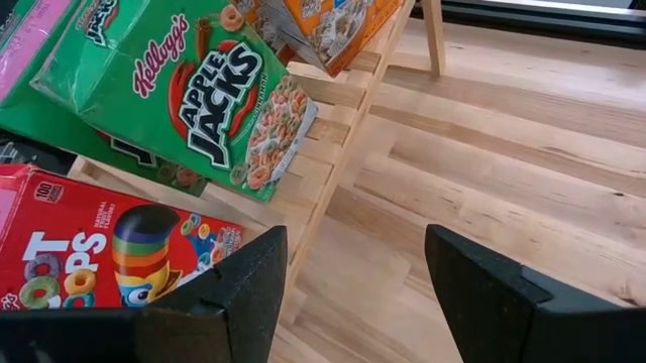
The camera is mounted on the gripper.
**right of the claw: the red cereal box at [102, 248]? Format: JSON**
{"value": false}

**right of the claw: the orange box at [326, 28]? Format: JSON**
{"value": false}

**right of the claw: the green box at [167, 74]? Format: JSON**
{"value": false}

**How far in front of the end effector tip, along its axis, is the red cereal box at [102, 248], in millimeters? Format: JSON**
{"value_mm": 18}

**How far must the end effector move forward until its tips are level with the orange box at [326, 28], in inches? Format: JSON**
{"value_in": 4}

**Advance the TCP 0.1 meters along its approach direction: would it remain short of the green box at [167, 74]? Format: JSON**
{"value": false}

